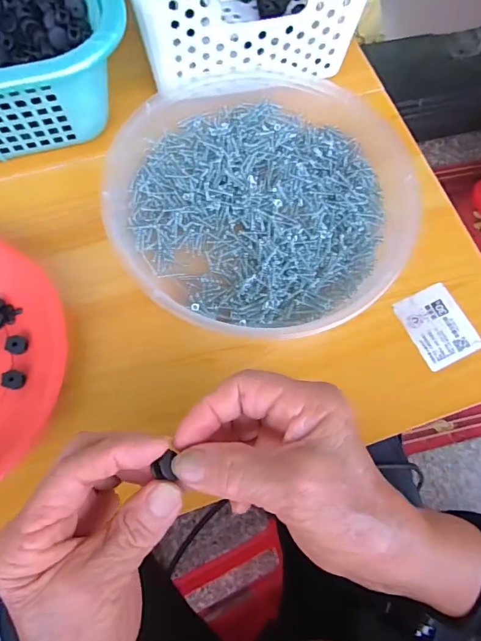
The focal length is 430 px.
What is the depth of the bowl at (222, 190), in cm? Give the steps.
Opposite edges: (101, 204), (420, 204)
True size: about 25.7 cm
Apparent size = 420 - 101 = 319 px
Depth = focal length * true size / apparent size = 430 * 25.7 / 319 = 34.6 cm
